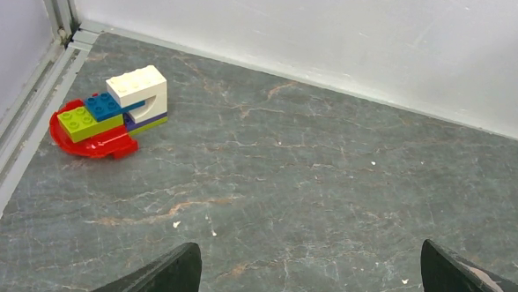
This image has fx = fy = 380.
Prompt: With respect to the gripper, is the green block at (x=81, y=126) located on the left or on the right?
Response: left

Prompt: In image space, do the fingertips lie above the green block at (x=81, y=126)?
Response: no

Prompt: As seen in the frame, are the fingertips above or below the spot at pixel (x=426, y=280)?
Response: above

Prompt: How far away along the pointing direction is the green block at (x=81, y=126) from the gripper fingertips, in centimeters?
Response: 27.9

